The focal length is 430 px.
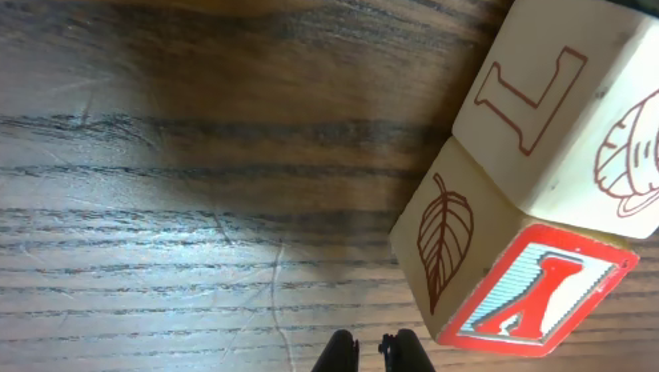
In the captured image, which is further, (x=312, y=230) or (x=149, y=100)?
(x=312, y=230)

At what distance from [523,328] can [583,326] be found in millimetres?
79

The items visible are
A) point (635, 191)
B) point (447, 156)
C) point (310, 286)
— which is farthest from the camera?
point (310, 286)

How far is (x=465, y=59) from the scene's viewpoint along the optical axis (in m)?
0.079

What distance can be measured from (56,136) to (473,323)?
78 millimetres

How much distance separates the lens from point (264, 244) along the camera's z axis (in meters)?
0.096

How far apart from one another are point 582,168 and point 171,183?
0.071 metres

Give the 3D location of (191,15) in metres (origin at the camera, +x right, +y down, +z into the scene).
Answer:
(-0.021, -0.026, 0.069)

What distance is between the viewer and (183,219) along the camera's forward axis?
0.089 metres

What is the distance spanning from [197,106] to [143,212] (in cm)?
2.5

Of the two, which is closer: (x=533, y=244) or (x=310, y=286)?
(x=533, y=244)

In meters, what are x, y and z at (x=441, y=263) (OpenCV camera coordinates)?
(0.021, 0.014, 0.079)

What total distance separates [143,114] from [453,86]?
5.6 centimetres

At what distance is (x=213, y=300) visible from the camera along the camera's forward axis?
103 mm

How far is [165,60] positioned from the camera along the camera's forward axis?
0.072m

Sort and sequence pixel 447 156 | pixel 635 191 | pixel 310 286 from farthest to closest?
pixel 310 286
pixel 447 156
pixel 635 191

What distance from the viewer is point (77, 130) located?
0.076 meters

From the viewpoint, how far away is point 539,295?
0.239 ft

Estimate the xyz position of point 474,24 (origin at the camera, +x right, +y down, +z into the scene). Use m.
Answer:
(0.026, -0.029, 0.076)

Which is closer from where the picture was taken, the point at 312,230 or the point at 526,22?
the point at 526,22

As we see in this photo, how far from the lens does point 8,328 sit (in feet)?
0.319

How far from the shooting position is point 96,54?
2.76 inches
